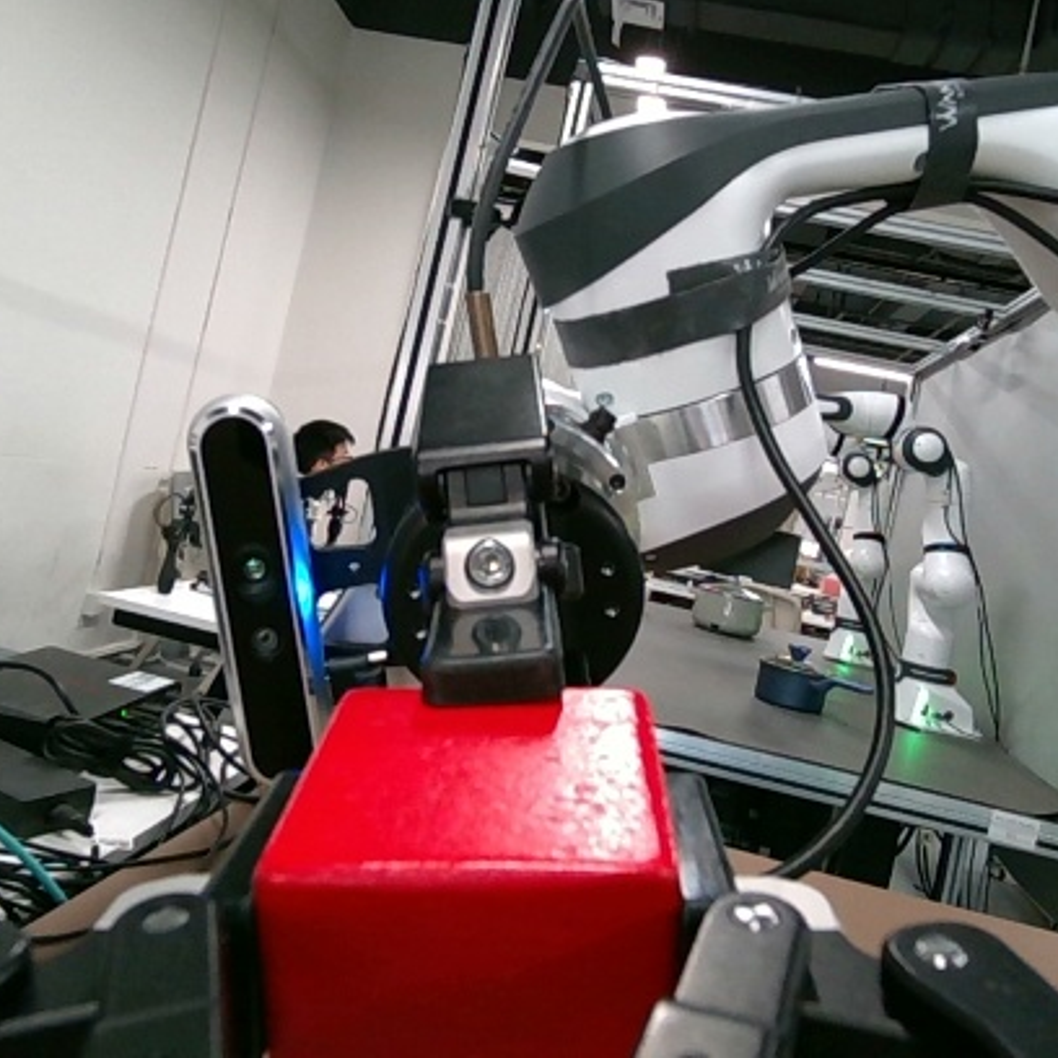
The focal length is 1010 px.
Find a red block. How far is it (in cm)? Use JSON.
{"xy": [470, 875], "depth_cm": 11.4}
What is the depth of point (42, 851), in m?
0.80
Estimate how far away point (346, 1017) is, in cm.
11.5
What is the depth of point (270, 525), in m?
0.25
